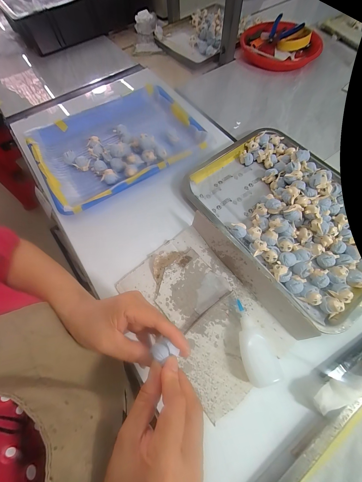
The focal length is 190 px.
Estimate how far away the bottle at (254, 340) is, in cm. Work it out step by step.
Opposite edges: (237, 298), (267, 386)
Physical size ≈ 12.7 cm
Size in pixels = √((267 − 237)² + (386 − 298)²) = 93 px
Depth = focal length × physical size / size in pixels = 190 × 12.7 / 93 = 25.9 cm
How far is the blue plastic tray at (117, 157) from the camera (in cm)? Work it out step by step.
Opposite edges: (48, 189), (197, 121)
Physical size ≈ 35.4 cm
Size in pixels = √((197 − 48)² + (189 − 121)²) = 164 px
Depth = focal length × physical size / size in pixels = 190 × 35.4 / 164 = 41.0 cm
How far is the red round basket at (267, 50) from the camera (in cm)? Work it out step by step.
Opposite edges: (240, 46), (323, 46)
Physical size ≈ 24.4 cm
Size in pixels = 323 − 240 = 83 px
Depth = focal length × physical size / size in pixels = 190 × 24.4 / 83 = 55.9 cm
